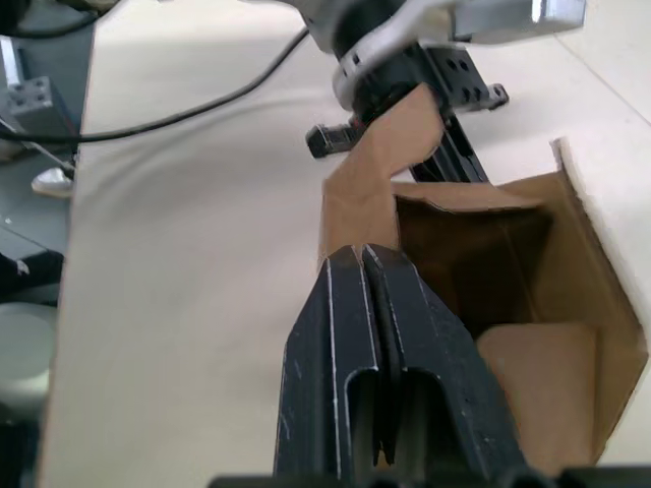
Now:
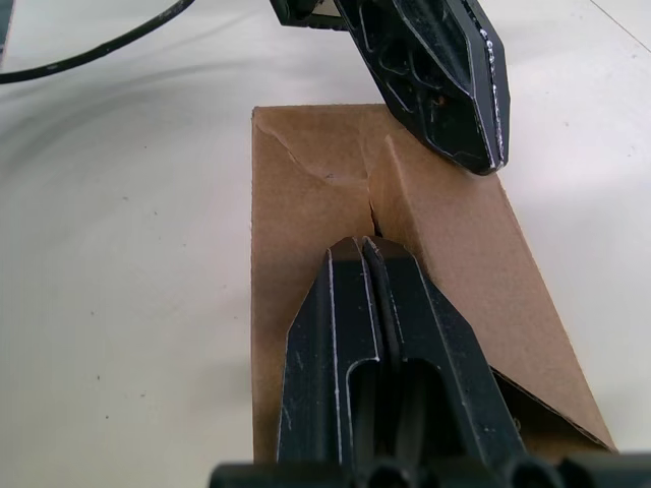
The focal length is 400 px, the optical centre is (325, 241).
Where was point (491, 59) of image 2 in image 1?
moved
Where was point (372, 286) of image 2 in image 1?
on the gripper
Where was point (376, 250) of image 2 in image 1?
on the gripper
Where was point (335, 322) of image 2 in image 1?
on the gripper
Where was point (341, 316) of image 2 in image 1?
on the gripper
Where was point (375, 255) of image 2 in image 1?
on the gripper
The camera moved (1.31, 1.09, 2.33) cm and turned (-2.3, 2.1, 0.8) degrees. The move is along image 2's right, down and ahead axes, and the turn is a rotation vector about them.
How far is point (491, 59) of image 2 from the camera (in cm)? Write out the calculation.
In image 1: it moved, so can't triangulate
Estimated depth ≈ 9.8 cm
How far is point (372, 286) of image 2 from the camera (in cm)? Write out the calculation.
In image 1: it moves with the camera, so can't triangulate
Estimated depth ≈ 7.3 cm
